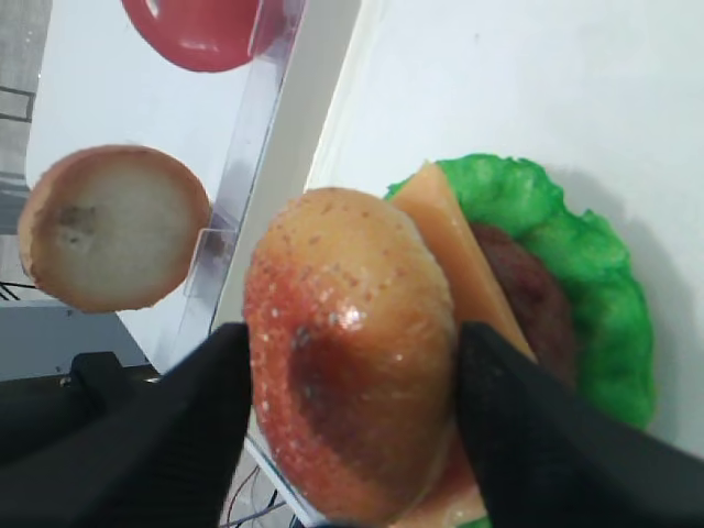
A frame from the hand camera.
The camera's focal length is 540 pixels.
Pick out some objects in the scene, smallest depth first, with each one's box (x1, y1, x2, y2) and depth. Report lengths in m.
- green toy lettuce: [438, 154, 656, 429], 0.146 m
- orange toy cheese slice: [391, 164, 536, 528], 0.154 m
- red toy tomato: [122, 0, 284, 73], 0.259 m
- clear plastic container: [25, 0, 306, 373], 0.481 m

